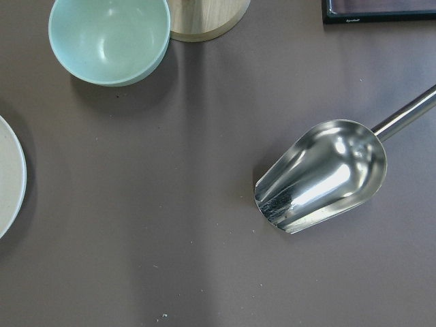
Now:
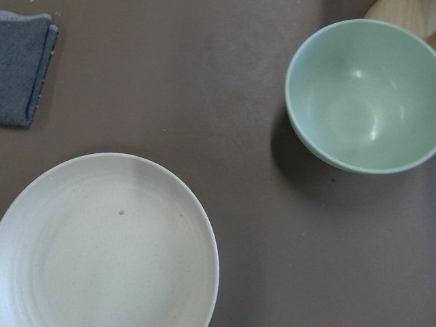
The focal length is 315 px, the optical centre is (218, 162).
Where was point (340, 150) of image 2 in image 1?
[116, 74]
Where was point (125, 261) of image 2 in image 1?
out of view
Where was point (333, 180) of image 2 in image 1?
[118, 97]
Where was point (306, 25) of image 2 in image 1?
out of view
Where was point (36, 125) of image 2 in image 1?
out of view
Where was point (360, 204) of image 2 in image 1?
[136, 111]
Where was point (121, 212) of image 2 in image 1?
out of view
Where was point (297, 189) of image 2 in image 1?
[92, 107]
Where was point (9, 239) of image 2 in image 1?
out of view
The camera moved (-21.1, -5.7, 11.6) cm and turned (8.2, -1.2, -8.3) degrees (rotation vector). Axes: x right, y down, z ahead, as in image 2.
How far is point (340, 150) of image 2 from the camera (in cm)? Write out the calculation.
Match in image 1: (116, 74)
Lens distortion: small
Without the rotation = (116, 74) rotated by (-8.2, 1.2, 8.3) degrees = (136, 109)
Shift in x = 136 - 340 = -204 px
Pixels from centre = 136 - 218 = -82 px
Depth = (focal length * move right - pixels from centre * move ahead) / shift = (315 * (-21.1) - (-82) * 11.6) / (-204) = (-6646.5 - (-951.2)) / (-204) = -5695.3 / (-204) = 27.9 cm
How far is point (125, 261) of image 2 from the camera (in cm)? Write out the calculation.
Match in image 1: out of view, so can't triangulate
Estimated depth: about 27.8 cm
